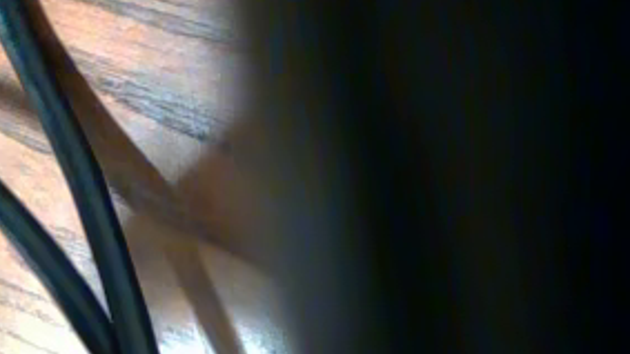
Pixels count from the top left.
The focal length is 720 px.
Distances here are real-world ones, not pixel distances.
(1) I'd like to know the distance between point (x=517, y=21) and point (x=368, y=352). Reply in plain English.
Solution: My estimate is 43 mm.
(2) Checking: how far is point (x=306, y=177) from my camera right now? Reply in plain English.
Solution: Depth: 86 mm.
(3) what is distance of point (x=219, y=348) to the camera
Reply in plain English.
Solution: 100 mm from the camera.
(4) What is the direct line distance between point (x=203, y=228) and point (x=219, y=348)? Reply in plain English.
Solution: Just about 19 mm.
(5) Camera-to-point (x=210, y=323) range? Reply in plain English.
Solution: I'd estimate 99 mm.
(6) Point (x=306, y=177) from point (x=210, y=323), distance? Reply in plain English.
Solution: About 28 mm apart.
